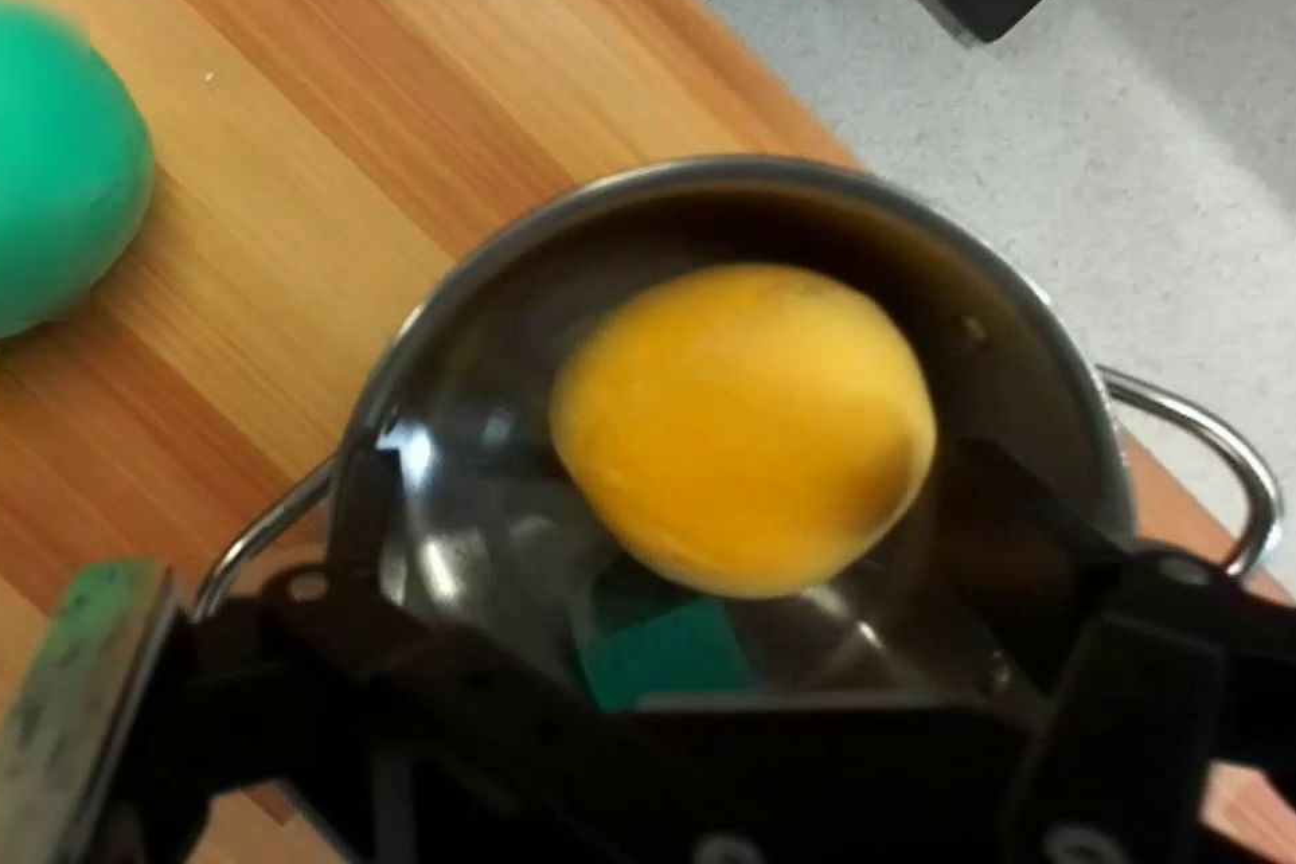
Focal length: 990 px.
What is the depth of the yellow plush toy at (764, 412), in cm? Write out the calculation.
Actual size ≈ 6.1 cm
Edges: (611, 532), (889, 316)
Size in pixels = √((889 - 611)² + (532 - 316)²) = 352 px
Depth = focal length × actual size / size in pixels = 990 × 6.1 / 352 = 17.2 cm
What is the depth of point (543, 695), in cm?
9.1
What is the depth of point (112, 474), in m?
0.221
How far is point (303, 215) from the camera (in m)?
0.217
